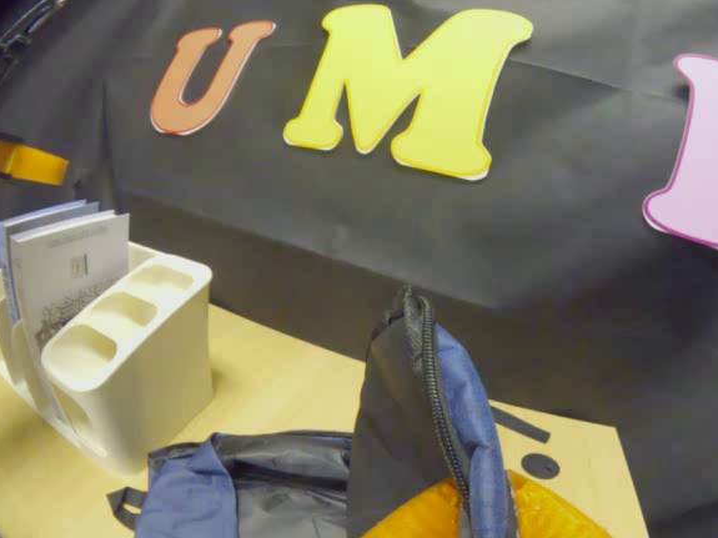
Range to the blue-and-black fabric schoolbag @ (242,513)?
Approximately 32.0 cm.
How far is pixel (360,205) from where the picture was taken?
Approximately 61.9 cm.
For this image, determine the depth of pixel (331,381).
Approximately 61.1 cm.
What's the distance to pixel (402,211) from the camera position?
Approximately 58.8 cm.
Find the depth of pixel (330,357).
Approximately 68.3 cm.
